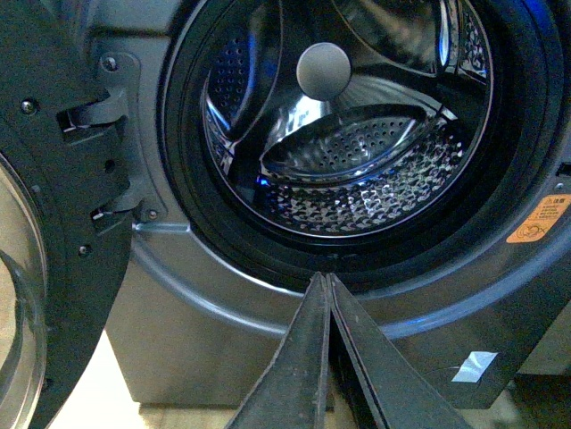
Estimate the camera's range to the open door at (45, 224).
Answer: 23.3 cm
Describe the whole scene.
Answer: A dark, pointed gripper reaches up from the bottom of the view toward the front of a grey front-loading washing machine. The machine's door is swung open to the left on a metal hinge, showing a shiny perforated metal drum that looks empty. An orange label and a pale sticker are on the right side of the machine.
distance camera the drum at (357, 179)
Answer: 80.0 cm
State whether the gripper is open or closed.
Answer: The gripper appears to be closed, with its dark jaws meeting at a point.
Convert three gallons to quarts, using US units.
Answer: 12 quarts
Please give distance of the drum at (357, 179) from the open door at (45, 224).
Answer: 65.8 cm
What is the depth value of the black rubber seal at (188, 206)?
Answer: 35.1 cm
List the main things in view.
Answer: Washing machine drum, door, hinge, rubber seal, stickers, gripper
